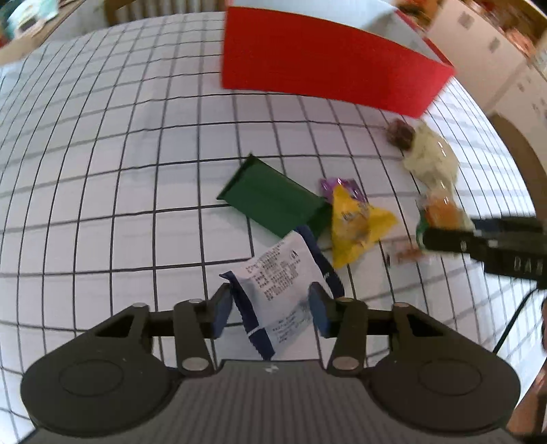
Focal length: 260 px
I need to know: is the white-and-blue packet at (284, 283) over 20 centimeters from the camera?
No.
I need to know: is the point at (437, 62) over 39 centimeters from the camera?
No.
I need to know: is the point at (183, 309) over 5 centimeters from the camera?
Yes.
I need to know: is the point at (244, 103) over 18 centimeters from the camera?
Yes.
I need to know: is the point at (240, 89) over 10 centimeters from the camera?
Yes.
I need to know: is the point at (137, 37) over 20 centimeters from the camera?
Yes.
